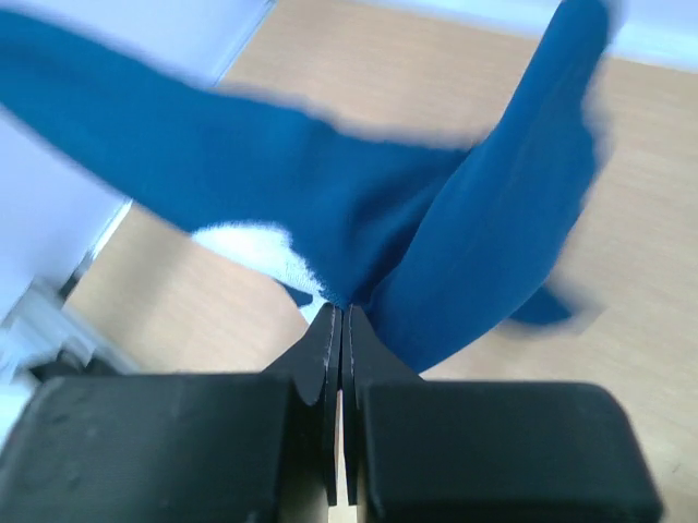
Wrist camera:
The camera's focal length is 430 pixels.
In camera coordinates, the point at (211, 349) has a depth of 567mm.
In camera coordinates, the point at (76, 291) has a depth of 665mm.
In camera coordinates, the point at (197, 316) has a depth of 588mm.
